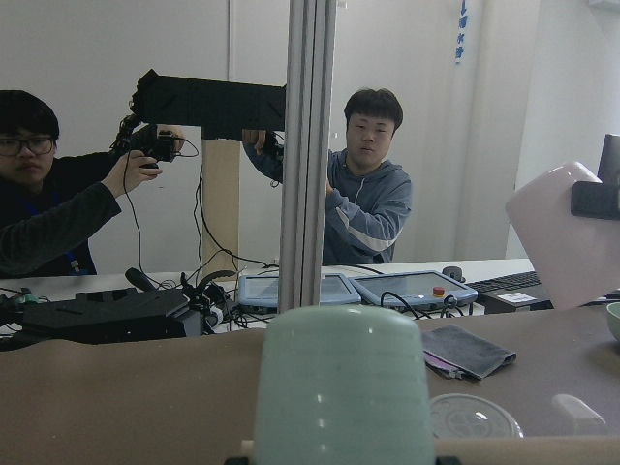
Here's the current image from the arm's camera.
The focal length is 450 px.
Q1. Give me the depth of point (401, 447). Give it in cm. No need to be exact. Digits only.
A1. 12

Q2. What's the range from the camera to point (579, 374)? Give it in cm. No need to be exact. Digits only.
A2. 63

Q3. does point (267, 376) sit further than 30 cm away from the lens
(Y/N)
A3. N.

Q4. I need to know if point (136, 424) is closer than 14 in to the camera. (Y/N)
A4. N.

